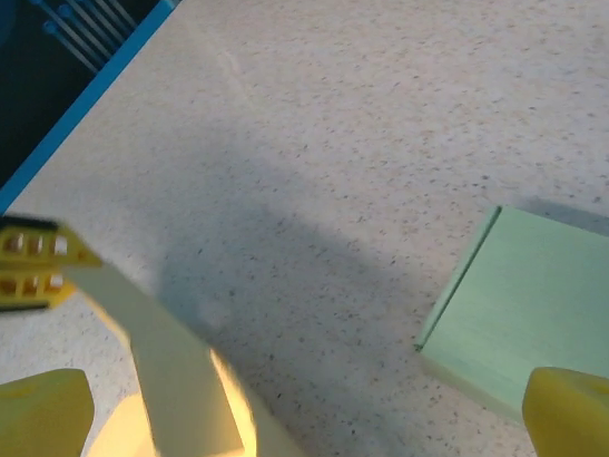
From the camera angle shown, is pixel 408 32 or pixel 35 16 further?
pixel 35 16

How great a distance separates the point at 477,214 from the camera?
0.312 meters

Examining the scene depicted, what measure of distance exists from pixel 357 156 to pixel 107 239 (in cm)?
29.6

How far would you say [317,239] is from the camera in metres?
0.361

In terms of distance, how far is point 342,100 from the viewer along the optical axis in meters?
0.432

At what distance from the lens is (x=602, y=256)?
0.225 metres

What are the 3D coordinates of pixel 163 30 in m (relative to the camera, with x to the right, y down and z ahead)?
(-0.230, -0.321, 0.701)

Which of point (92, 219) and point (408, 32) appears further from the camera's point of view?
point (92, 219)

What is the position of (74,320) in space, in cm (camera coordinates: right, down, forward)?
(-23.7, 9.4, 44.2)

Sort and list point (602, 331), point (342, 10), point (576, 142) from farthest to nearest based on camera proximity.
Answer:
point (342, 10) → point (576, 142) → point (602, 331)

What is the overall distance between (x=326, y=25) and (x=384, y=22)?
0.076 metres

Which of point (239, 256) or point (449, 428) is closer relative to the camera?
point (449, 428)

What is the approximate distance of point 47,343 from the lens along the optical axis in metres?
0.441

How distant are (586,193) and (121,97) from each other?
0.606m

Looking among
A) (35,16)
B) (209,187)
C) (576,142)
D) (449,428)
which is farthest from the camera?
(35,16)

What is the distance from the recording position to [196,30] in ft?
2.128

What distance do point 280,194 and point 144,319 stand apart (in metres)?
0.224

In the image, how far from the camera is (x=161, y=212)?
1.532 feet

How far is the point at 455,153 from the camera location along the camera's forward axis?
0.345 m

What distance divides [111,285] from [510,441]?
235 mm

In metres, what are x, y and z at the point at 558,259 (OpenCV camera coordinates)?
(0.137, 0.016, 0.235)

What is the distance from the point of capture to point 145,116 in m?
0.587

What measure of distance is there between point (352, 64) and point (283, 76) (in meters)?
0.084
